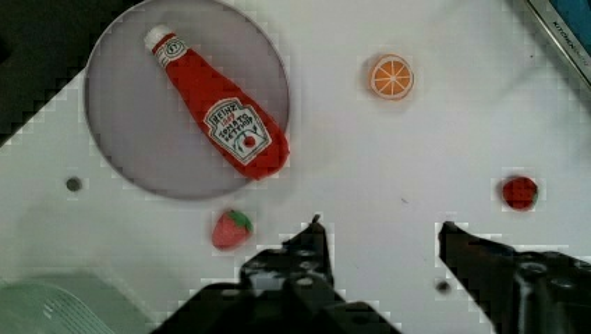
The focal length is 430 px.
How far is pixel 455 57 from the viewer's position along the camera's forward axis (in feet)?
1.862

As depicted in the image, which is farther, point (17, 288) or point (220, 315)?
point (17, 288)

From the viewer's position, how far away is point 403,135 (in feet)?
1.831

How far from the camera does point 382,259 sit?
0.548 m

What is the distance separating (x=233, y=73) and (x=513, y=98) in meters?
0.365

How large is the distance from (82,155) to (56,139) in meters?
0.038

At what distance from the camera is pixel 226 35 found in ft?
1.753

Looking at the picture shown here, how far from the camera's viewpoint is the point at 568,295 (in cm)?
10.8

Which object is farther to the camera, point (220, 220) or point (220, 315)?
point (220, 220)

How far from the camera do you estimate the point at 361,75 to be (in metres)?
0.557

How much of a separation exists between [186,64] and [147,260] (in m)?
0.248

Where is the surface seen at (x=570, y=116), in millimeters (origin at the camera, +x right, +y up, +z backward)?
(351, 60, -563)

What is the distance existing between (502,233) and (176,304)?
42.3cm

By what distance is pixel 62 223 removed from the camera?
53.9 cm

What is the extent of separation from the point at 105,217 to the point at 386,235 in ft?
1.167

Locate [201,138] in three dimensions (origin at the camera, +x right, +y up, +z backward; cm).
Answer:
(-12.7, 3.0, -54.0)

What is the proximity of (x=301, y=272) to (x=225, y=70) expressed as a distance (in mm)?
451

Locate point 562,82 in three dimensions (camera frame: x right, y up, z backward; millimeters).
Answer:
(342, 105, -566)

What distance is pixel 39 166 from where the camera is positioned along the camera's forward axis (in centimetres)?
53.8

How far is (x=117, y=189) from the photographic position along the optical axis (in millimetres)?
542

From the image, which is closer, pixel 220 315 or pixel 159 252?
pixel 220 315
